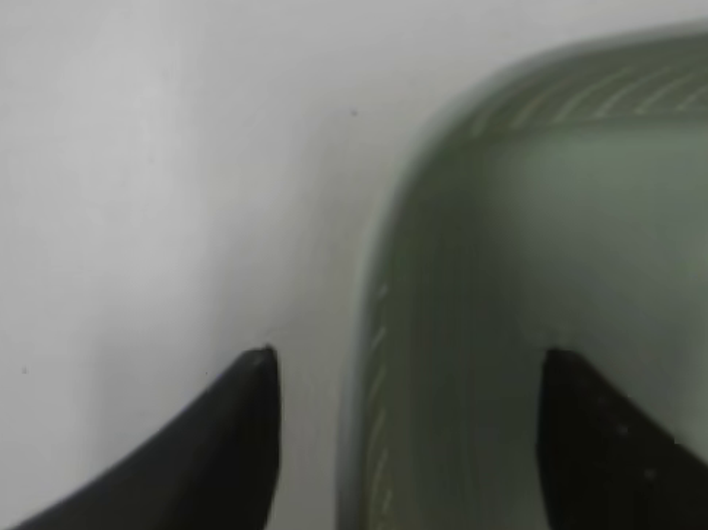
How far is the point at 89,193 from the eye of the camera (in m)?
0.171

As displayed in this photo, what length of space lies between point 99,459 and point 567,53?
0.489 feet

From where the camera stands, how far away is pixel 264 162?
0.170 m

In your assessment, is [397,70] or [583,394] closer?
[583,394]

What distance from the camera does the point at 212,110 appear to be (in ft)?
0.548

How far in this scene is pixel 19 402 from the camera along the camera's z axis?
17.8 cm

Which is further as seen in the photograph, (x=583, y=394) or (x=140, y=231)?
(x=140, y=231)

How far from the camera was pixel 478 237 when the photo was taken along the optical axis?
0.527 ft

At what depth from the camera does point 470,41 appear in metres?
0.167

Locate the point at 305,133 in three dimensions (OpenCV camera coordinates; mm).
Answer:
(-11, -31, 169)

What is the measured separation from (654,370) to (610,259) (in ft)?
0.090

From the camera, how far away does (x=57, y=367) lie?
6.97 inches

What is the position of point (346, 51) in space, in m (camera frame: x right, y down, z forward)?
(-0.002, -0.050, 0.165)

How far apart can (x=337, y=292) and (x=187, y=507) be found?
0.332 feet

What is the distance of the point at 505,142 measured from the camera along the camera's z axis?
0.158 m

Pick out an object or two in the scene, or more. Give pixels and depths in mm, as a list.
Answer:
- basket wall [584,175]: 157 mm

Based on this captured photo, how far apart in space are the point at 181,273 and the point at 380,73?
0.219 feet
